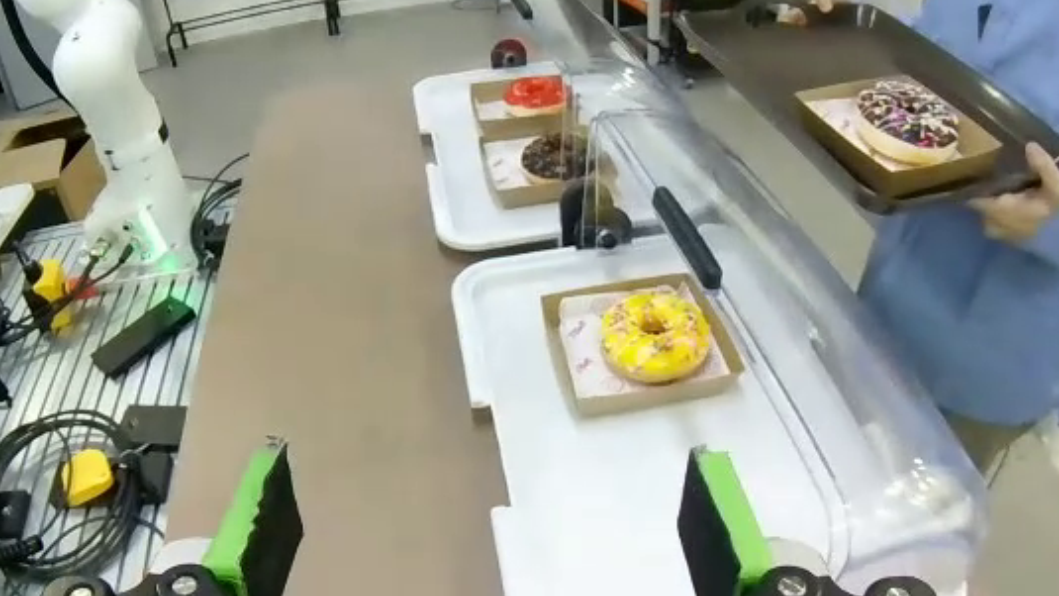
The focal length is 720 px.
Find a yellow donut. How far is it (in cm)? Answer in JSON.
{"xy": [656, 335], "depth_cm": 57.8}
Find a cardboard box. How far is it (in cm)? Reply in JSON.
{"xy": [689, 389], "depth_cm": 54.7}
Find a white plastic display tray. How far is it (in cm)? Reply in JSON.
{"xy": [598, 589], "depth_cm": 43.7}
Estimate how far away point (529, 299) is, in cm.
66.8
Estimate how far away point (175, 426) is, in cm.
77.4
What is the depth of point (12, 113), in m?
3.776
